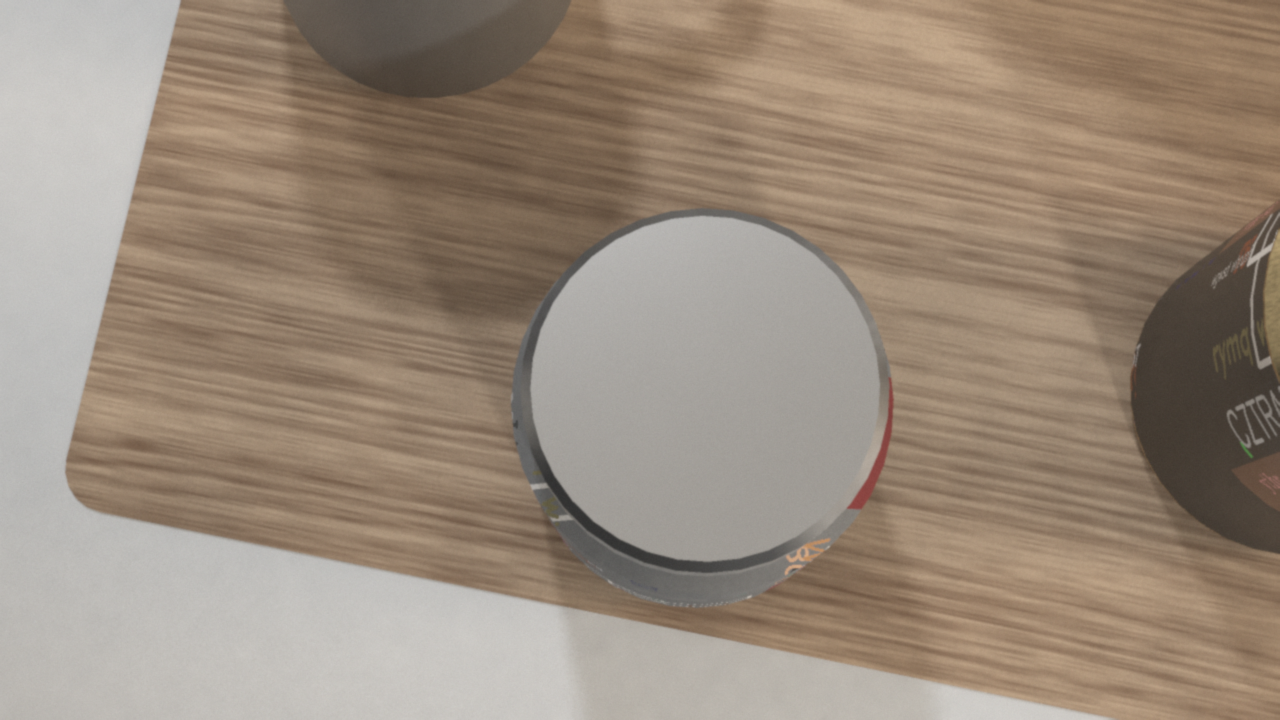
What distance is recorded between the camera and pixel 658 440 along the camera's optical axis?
368 millimetres

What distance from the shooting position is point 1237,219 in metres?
0.471

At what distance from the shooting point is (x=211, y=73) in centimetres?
47.8

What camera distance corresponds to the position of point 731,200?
472 mm

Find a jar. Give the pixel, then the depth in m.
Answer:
(702,406), 0.369 m

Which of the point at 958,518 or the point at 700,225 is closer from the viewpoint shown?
the point at 700,225

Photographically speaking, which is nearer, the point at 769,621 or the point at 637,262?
the point at 637,262

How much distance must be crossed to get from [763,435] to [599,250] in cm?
4.6

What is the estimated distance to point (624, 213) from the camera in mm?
472

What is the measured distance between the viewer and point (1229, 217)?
471 mm

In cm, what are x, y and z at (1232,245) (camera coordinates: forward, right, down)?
(40.2, 12.0, -2.3)

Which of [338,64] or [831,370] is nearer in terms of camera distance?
[831,370]

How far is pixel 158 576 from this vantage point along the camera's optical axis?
0.459 meters

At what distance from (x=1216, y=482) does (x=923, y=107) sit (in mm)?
116

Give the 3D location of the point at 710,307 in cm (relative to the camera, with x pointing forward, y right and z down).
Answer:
(37.2, 1.3, -1.0)

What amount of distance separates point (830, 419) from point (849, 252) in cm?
10.9

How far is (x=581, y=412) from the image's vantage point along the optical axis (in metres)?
0.369
